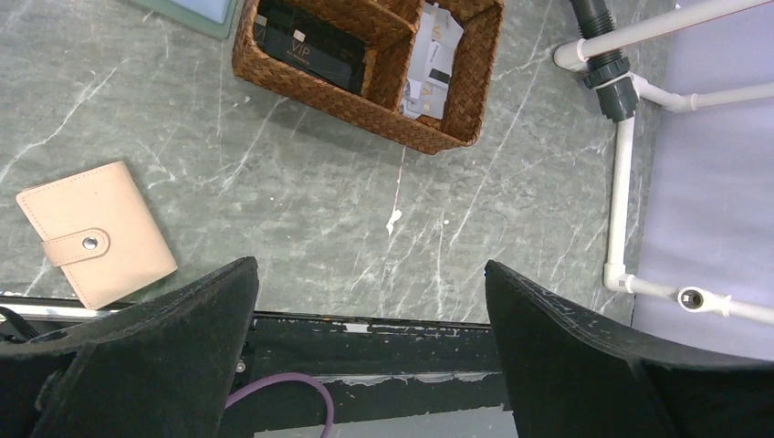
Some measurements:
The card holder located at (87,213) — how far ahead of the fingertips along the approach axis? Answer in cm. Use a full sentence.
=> The fingertips would draw level with the card holder located at (87,213) after a forward move of 11.9cm.
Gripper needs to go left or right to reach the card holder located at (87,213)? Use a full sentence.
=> From the hand's current position, the card holder located at (87,213) is to the left.
